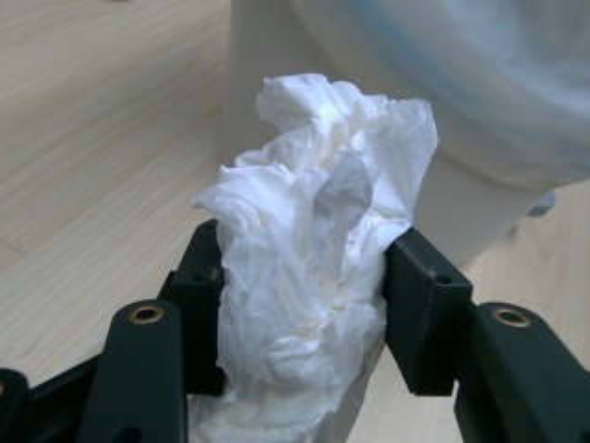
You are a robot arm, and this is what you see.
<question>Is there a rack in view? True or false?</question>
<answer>false</answer>
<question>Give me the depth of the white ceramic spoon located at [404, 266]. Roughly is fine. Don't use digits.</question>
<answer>no white ceramic spoon in this image</answer>
